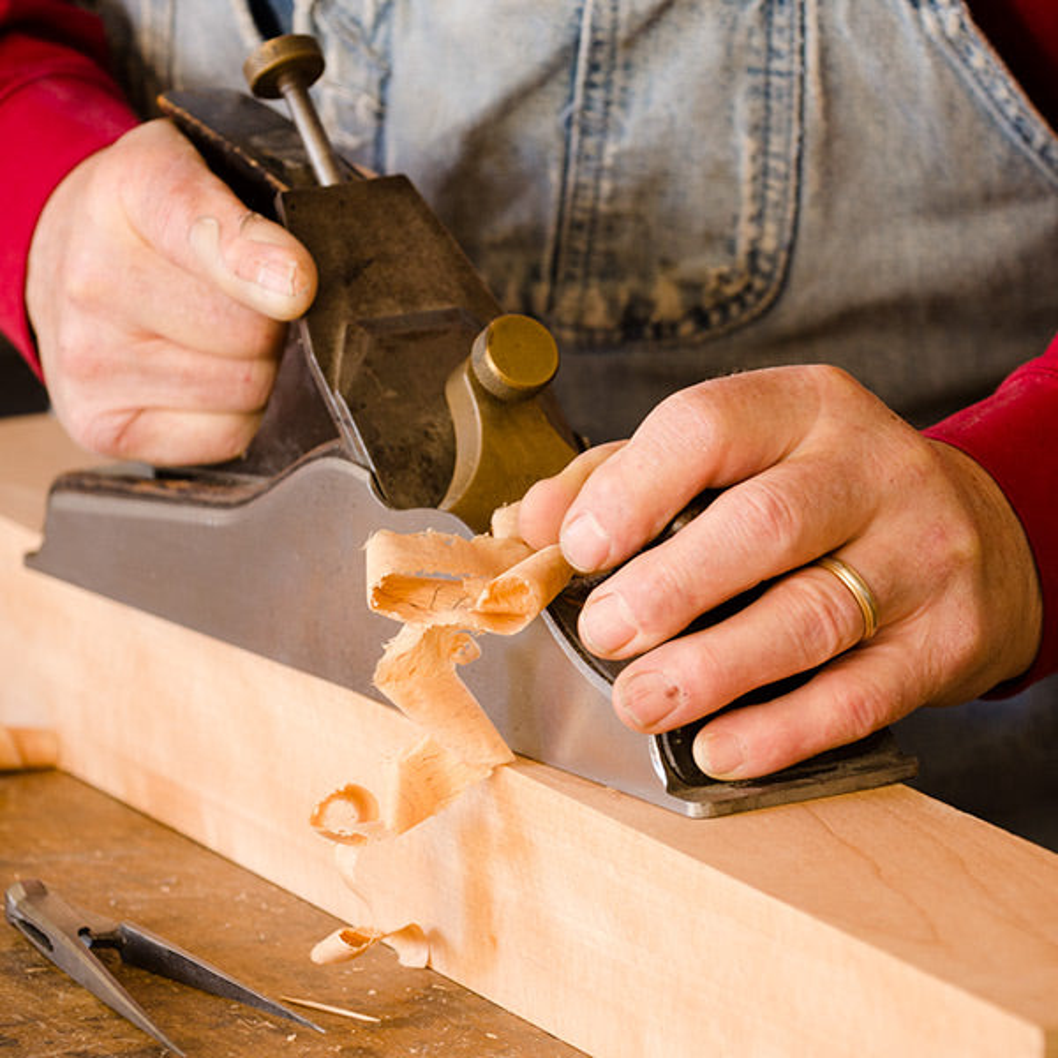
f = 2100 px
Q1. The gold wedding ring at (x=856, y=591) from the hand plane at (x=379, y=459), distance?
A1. 14.0cm

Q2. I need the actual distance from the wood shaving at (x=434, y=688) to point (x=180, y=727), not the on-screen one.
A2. 15.3cm

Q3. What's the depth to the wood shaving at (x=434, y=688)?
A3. 49.3cm

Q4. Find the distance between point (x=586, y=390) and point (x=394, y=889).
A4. 28.7cm

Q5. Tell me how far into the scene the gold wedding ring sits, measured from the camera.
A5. 49.4cm

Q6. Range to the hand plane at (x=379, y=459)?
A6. 56.4cm

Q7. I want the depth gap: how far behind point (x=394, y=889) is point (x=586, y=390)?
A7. 24.2cm

